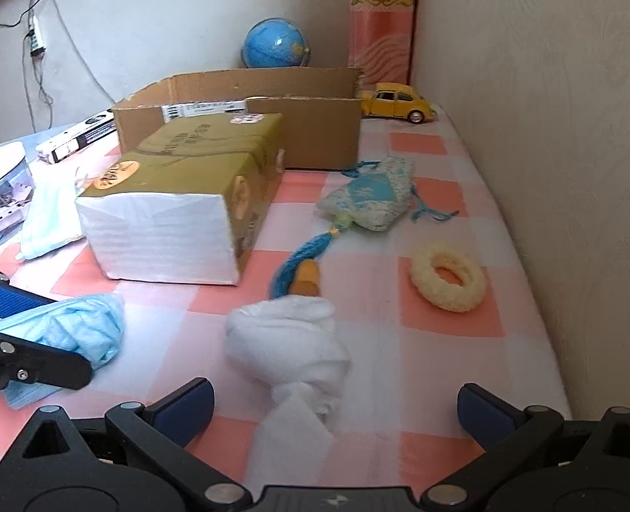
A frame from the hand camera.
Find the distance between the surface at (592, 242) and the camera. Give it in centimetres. 15.2 centimetres.
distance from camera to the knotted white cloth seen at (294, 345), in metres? 0.130 metres.
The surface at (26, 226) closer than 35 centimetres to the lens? Yes.
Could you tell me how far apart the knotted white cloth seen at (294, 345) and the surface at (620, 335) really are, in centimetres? 13.9 centimetres.
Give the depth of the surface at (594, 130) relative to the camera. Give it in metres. 0.148 metres.
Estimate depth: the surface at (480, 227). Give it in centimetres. 24.9 centimetres.
